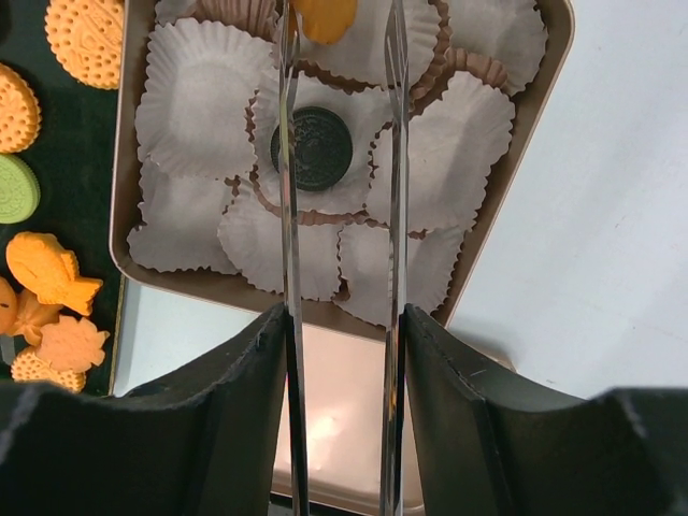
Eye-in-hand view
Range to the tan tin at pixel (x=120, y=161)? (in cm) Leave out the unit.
20.3
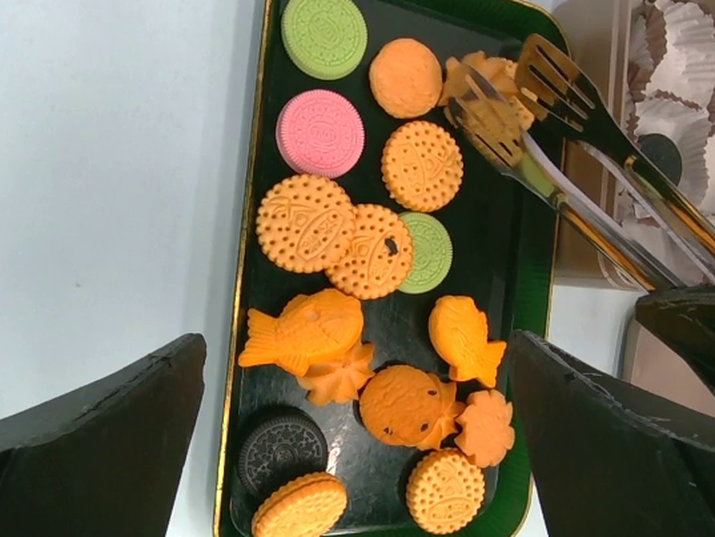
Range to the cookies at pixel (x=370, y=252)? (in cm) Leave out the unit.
26.3
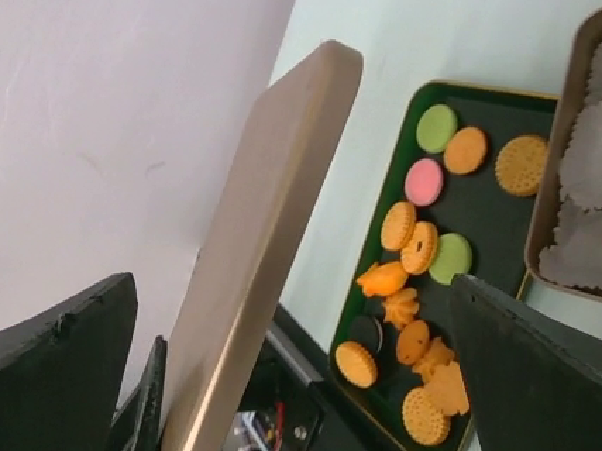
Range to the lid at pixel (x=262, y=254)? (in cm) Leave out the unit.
16.9
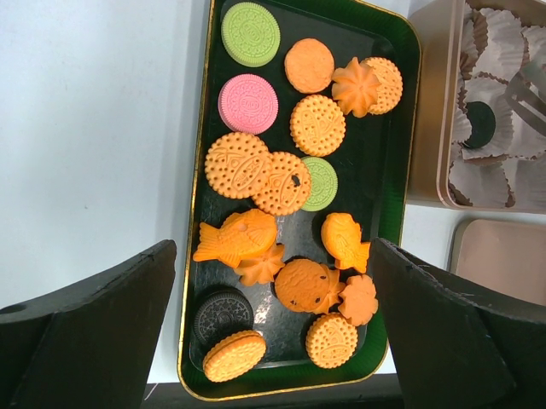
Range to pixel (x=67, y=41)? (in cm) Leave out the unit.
21.2
